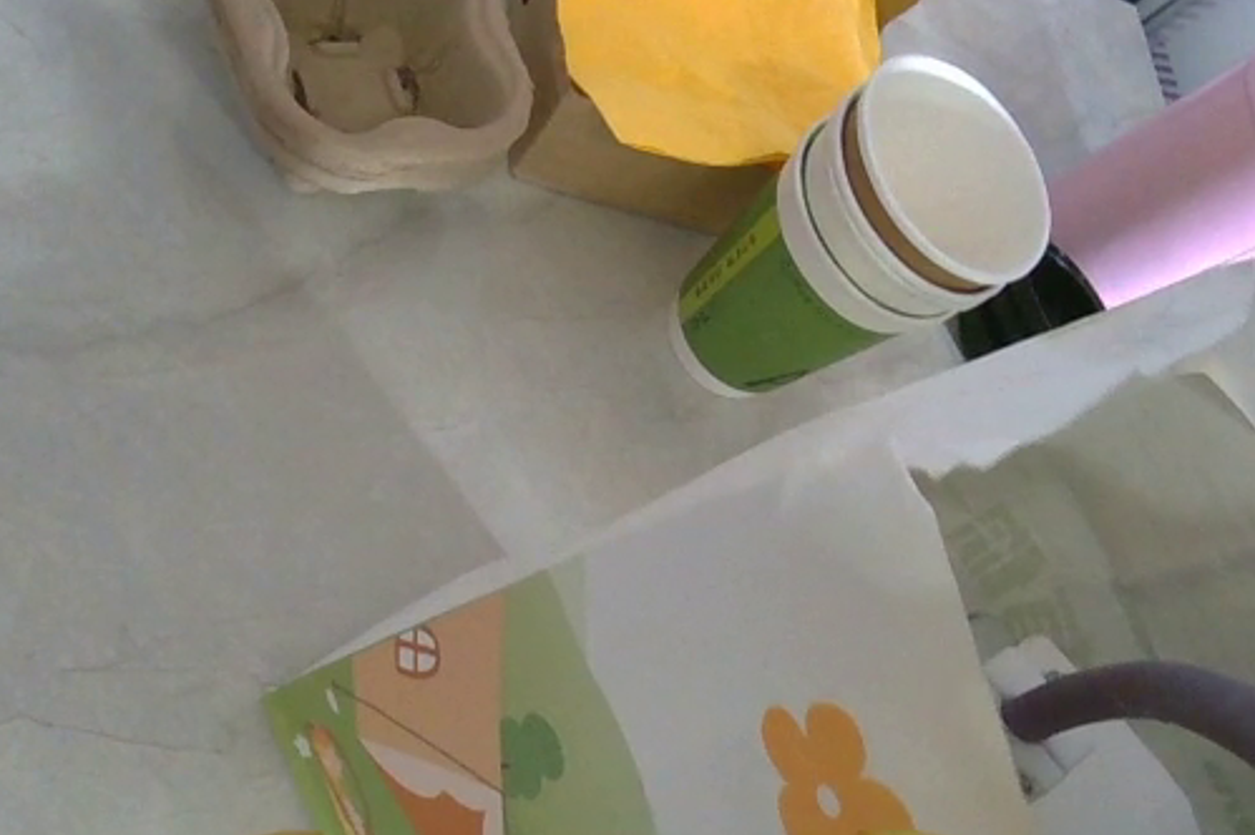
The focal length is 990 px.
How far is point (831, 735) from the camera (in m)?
0.118
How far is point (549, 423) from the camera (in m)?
0.404
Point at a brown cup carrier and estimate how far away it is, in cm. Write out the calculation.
Location: (363, 36)
Opposite edges: (222, 49), (514, 49)
Size in the image = 514 - 222 = 292 px
True size: about 10.5 cm
Distance = focal length * true size / size in the image = 990 * 10.5 / 292 = 35.6 cm
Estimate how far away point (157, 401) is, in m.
0.333
